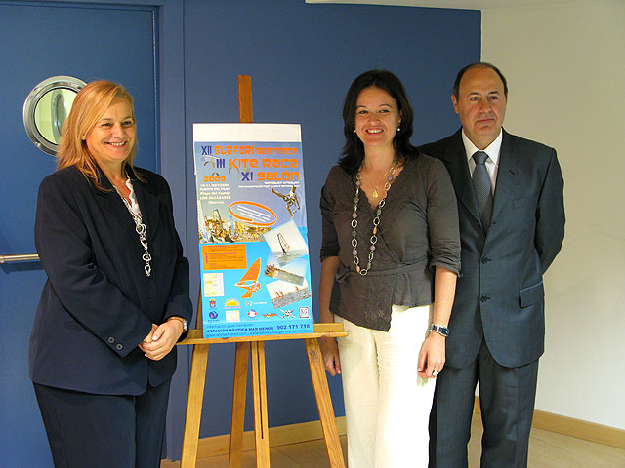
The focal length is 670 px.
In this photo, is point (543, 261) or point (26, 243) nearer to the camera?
point (543, 261)

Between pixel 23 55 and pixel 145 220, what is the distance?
5.00 ft

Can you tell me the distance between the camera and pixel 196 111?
347 centimetres

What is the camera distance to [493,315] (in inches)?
95.7

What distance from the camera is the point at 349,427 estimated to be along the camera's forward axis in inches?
96.3

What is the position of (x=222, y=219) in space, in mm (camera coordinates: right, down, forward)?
(-319, -50, 2371)

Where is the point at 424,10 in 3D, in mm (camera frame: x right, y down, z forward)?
(655, -1313, 3934)

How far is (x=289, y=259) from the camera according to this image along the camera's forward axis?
94.7 inches

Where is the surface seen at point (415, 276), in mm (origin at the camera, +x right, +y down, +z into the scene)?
(352, 145, 2295)

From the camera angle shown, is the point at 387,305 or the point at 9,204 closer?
the point at 387,305

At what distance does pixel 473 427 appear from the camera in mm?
4012

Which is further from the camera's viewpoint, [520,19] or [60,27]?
[520,19]

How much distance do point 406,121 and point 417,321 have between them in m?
0.70

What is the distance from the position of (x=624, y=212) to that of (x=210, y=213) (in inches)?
95.2

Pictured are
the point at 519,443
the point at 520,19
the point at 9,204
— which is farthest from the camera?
the point at 520,19

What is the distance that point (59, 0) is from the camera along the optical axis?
3203 millimetres

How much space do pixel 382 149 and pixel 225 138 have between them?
1.85ft

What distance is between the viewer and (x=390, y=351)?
7.48ft

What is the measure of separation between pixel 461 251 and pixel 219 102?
5.39 feet

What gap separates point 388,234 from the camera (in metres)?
2.30

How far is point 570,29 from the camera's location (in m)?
3.79

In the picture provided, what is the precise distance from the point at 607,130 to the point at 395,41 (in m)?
1.28

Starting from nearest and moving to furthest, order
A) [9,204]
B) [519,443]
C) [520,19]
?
[519,443] → [9,204] → [520,19]
